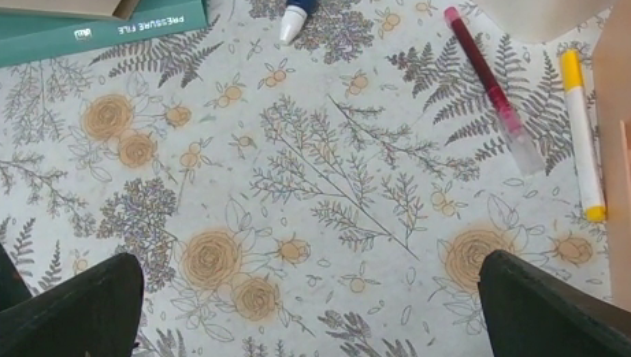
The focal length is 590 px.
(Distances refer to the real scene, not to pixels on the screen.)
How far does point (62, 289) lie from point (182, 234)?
0.29 metres

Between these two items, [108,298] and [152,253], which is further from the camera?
[152,253]

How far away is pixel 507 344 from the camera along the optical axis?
0.13 m

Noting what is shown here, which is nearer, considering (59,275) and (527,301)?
(527,301)

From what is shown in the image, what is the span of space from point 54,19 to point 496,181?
0.36 metres

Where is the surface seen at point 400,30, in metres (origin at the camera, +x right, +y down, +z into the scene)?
(0.063, -0.110, 0.445)

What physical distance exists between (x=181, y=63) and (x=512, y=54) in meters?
0.25

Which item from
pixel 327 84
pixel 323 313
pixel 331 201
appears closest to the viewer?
pixel 323 313

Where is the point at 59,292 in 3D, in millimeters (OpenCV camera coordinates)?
(-49, 22, 112)

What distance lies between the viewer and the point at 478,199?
1.249 feet

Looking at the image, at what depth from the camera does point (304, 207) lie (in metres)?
0.40

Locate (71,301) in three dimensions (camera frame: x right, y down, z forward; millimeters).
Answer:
(-44, 22, 106)

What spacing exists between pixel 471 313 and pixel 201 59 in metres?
0.27

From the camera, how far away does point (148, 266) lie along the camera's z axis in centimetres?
39.3

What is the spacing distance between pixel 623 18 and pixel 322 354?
0.877ft

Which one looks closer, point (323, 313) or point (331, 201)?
point (323, 313)

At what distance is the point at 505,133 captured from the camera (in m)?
0.39

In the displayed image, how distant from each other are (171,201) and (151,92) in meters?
0.10

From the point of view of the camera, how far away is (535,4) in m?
0.39

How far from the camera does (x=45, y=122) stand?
456 mm

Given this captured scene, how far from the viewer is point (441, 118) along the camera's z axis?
1.342 feet

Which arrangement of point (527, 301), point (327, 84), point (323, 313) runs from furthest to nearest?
point (327, 84) > point (323, 313) > point (527, 301)

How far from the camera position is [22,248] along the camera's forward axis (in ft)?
1.35
